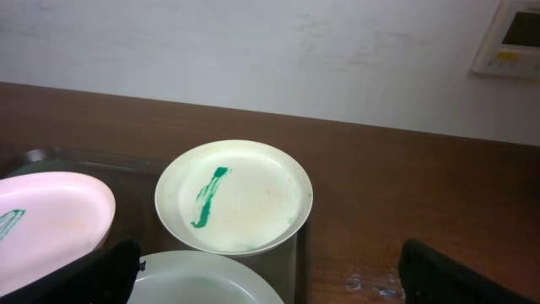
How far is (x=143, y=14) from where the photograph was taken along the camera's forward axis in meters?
0.548

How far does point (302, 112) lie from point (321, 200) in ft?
0.951

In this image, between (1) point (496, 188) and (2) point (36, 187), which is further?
(1) point (496, 188)

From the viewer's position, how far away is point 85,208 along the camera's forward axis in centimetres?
32.2

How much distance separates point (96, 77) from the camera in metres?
0.626

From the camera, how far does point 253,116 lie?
604mm

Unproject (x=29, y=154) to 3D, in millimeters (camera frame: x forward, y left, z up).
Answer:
(398, 349, -6)

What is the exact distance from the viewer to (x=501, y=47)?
0.500 meters

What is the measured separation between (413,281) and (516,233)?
394 millimetres

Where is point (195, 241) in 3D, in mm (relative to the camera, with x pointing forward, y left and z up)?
(291, 77, -96)

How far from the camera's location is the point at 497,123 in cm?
58.5

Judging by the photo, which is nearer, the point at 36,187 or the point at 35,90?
the point at 36,187

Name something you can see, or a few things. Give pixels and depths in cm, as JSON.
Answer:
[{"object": "back plate", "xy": [234, 196], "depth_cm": 35.0}, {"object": "pale wall panel", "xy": [513, 38], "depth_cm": 49.1}]

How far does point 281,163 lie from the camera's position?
0.391m

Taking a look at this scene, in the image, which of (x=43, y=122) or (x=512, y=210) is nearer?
(x=512, y=210)

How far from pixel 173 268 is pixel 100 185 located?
157 millimetres

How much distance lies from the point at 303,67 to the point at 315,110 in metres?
0.100

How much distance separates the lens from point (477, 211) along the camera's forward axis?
0.387m
